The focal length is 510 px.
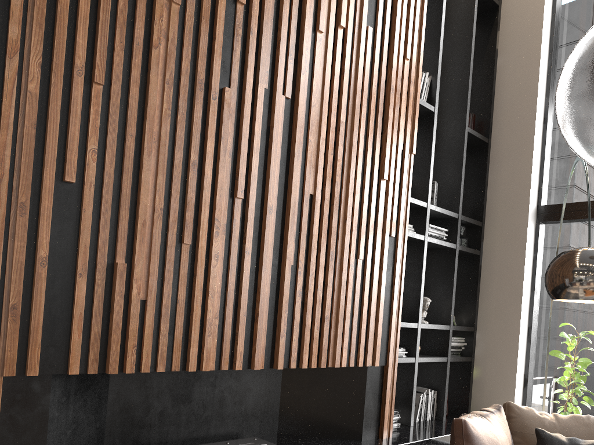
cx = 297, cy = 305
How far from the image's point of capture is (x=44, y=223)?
6.97 ft

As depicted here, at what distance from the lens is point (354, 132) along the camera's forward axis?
338 centimetres

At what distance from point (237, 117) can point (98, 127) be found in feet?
2.62

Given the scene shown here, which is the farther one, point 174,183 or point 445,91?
point 445,91

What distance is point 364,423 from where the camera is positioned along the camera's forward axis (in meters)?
3.67

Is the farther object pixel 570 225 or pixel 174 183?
pixel 570 225

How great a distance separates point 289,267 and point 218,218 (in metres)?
0.56

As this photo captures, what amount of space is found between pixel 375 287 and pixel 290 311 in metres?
0.80

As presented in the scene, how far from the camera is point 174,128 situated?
99.6 inches

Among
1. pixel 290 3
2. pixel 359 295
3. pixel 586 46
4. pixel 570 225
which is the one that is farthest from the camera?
pixel 570 225

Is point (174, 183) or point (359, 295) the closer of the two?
point (174, 183)

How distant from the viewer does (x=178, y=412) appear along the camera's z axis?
3.13 metres

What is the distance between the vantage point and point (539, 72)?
184 inches

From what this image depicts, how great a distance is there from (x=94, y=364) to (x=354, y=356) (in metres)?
1.79

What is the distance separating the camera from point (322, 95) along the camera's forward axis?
3184 mm

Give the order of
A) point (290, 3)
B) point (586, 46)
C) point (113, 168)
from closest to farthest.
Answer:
point (586, 46)
point (113, 168)
point (290, 3)

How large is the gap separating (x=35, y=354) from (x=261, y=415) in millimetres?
1770

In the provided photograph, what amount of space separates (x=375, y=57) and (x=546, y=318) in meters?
2.85

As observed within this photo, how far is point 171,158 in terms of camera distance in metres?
2.53

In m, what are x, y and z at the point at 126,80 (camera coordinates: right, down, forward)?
(-0.79, -1.04, 2.36)

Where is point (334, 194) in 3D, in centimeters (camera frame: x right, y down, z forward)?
(24, -71, 329)

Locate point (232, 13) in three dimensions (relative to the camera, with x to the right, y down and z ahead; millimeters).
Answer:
(-347, -1567, 2727)

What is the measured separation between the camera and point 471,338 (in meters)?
4.95
